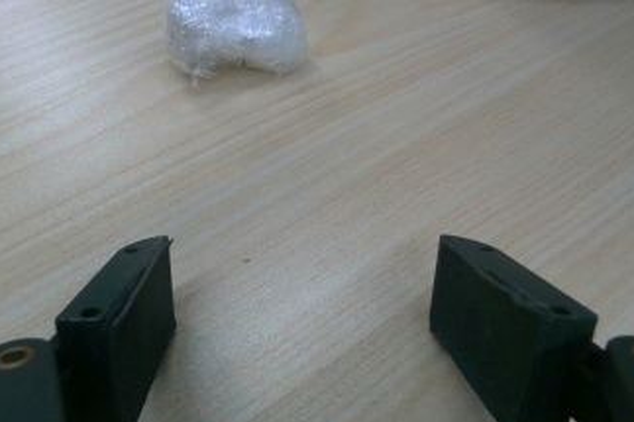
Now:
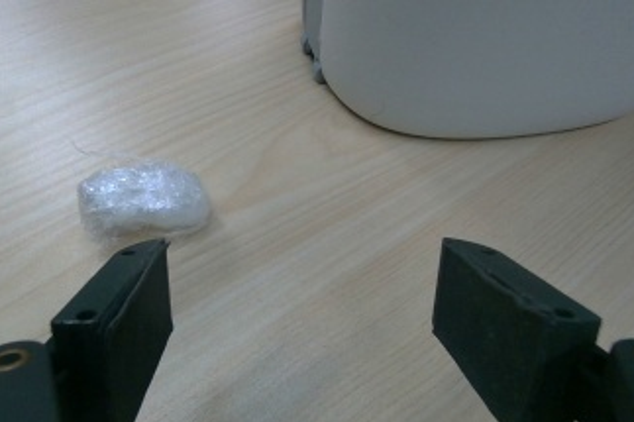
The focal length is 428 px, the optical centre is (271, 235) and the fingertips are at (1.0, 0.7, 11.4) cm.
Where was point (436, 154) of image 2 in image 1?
[544, 7]
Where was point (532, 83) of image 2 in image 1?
out of view
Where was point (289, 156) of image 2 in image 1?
[381, 5]
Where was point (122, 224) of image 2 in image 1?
[217, 52]
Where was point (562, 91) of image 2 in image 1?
out of view
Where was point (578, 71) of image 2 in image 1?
out of view
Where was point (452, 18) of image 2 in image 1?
out of view
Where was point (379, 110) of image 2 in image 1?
out of view
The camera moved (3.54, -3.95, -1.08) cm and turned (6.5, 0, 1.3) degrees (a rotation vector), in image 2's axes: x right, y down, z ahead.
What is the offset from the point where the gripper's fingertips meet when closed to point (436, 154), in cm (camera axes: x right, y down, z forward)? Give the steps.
Same point in image 1: (544, 7)
Lens distortion: small
Corrected for the turn = (544, 7) rotated by (-6.5, 0, -1.3) degrees = (525, 60)
Shift in y = 60 - 154 = -94 px
Pixels from centre = 60 - 235 = -175 px
Depth = (focal length × move down - pixels from centre × move ahead) / shift = (428 × (-3.95) - (-175) × (-1.08)) / (-94) = (-1690.6 - 189) / (-94) = -1879.6 / (-94) = 20.0 cm
Right of the camera = (x - centre x) × depth / focal length = (436 - 271) × 20.0 / 428 = 7.7 cm
Down from the camera = (y - centre y) × depth / focal length = (154 - 235) × 20.0 / 428 = -3.8 cm
From the fingertips = (right, down, depth) - fingertips = (7.7, -3.8, 20.0) - (1.0, 0.7, 11.4) = (6.7, -4.5, 8.6) cm
Would the fingertips close on that exact spot? no
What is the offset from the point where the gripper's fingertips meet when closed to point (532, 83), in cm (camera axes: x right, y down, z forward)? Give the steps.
Same point in image 1: out of view, so can't triangulate
Estimated depth ≈ 17.7 cm
Right of the camera ≈ 11.0 cm
Down from the camera ≈ -6.4 cm
From the fingertips = (right, down, depth) - fingertips = (11.0, -6.4, 17.7) - (1.0, 0.7, 11.4) = (10.0, -7.1, 6.3) cm
Would the fingertips close on that exact spot? no
